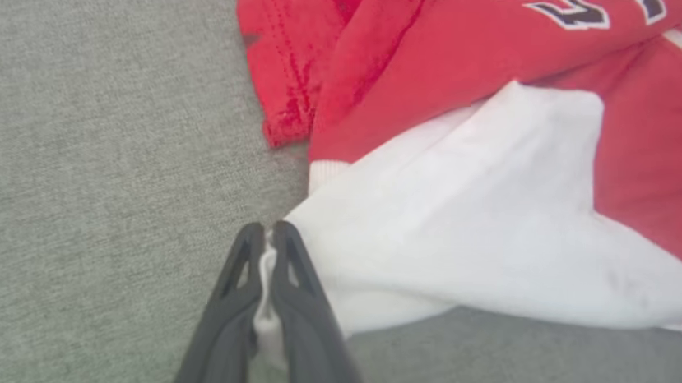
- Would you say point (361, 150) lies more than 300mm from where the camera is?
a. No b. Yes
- a
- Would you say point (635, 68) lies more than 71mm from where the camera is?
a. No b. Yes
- b
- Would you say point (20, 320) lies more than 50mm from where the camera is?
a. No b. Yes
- b
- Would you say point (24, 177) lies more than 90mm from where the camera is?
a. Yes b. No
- a
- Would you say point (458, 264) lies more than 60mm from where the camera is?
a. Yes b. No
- a
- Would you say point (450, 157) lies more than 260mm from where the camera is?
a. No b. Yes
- a
